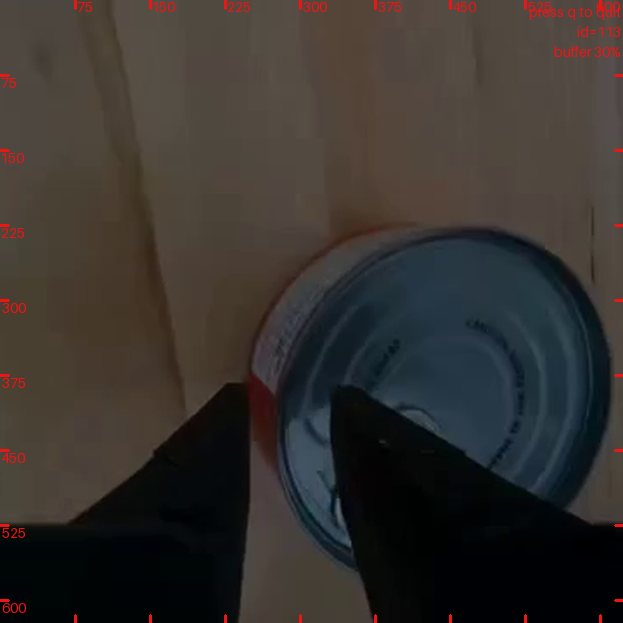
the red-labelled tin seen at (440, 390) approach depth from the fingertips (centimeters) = 2.0
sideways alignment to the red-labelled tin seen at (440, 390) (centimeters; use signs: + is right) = +3.5
